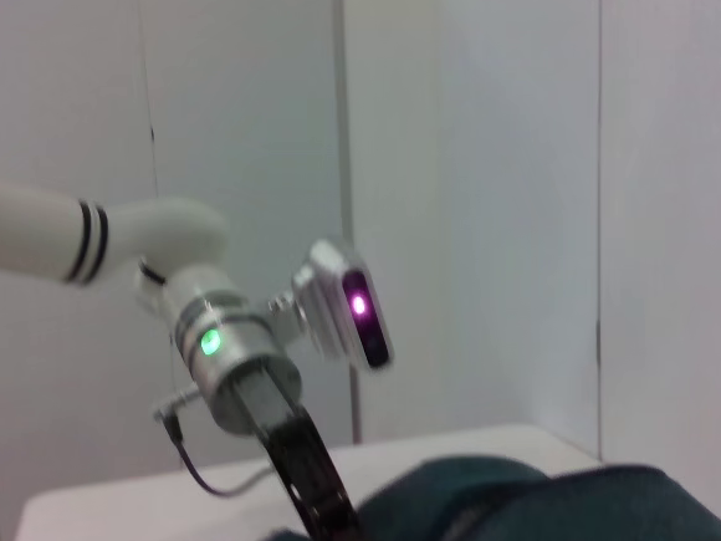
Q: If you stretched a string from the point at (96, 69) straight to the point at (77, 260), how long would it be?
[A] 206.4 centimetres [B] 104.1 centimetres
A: B
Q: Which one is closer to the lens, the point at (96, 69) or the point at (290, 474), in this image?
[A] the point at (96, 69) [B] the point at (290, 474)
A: B
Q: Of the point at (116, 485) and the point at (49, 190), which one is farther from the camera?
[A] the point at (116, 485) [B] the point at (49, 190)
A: B
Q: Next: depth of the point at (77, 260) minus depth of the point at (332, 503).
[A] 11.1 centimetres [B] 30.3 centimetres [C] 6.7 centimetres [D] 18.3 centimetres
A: D
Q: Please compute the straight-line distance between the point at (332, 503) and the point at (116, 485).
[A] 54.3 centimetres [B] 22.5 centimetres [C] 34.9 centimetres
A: A
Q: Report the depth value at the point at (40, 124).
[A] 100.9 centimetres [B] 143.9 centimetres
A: B
